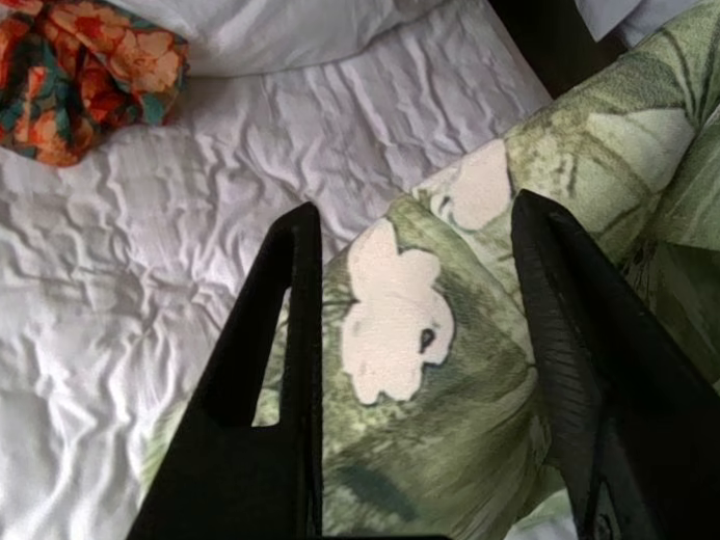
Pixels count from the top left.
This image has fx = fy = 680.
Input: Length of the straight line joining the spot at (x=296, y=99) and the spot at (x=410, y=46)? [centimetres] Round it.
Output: Around 24 centimetres.
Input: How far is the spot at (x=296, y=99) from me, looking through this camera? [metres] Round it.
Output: The depth is 1.00 metres.
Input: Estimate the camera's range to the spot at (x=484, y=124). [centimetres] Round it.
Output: 103 centimetres, roughly.
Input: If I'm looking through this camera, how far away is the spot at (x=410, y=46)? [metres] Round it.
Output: Somewhere near 1.10 metres.
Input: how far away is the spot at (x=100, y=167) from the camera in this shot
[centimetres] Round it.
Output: Close to 87 centimetres.
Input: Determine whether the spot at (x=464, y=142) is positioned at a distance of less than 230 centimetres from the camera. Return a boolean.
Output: True
